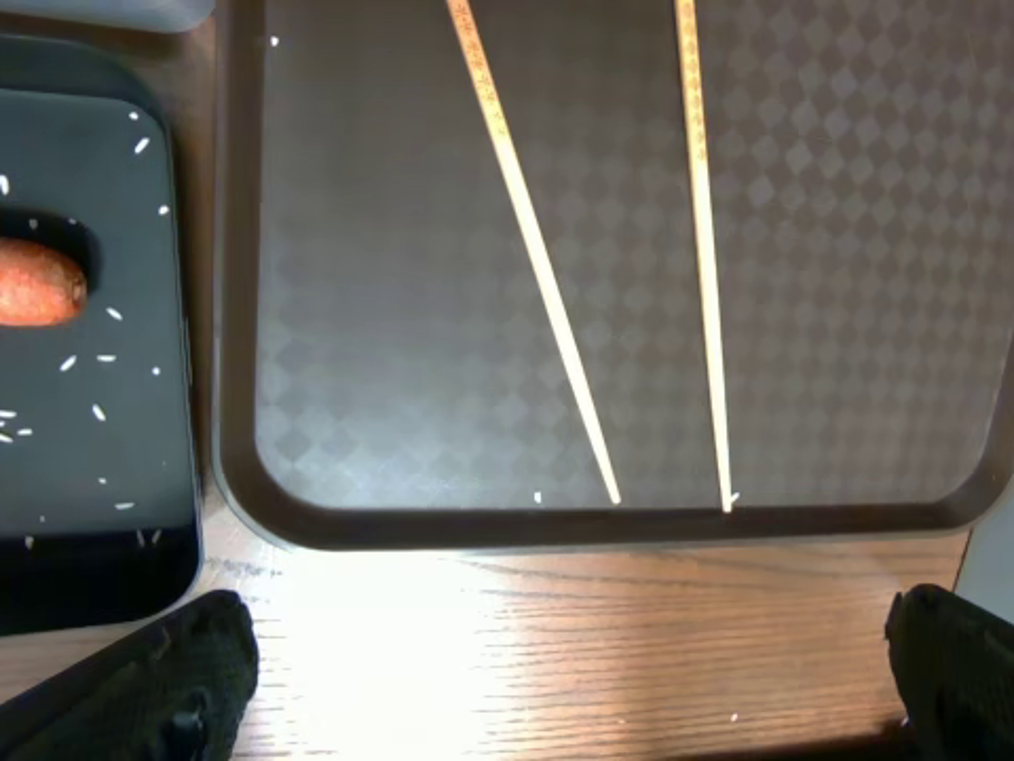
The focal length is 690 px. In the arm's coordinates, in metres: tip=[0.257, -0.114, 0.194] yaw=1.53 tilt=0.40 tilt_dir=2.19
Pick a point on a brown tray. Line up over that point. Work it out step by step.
Brown tray: pixel (907, 115)
Spot straight below the gripper: (409, 362)
Error right in the image ≈ 0.239 m
Error up in the image ≈ 0.111 m
Image right, in the arm's axes = (cos(yaw), sin(yaw)) = (cos(1.53), sin(1.53)) = (0.041, 0.999)
Image up, in the arm's axes = (-sin(yaw), cos(yaw)) = (-0.999, 0.041)
Move = error right * image right + error up * image up = 0.239 * (0.041, 0.999) + 0.111 * (-0.999, 0.041) = (-0.101, 0.243) m
Target = tip + move = (0.257, -0.114) + (-0.101, 0.243) = (0.156, 0.129) m
Distance to move = sqrt((-0.101)^2 + 0.243^2) = 0.263 m
Lined up before the move (within 0.02 m)? 0.263 >= 0.02, so no
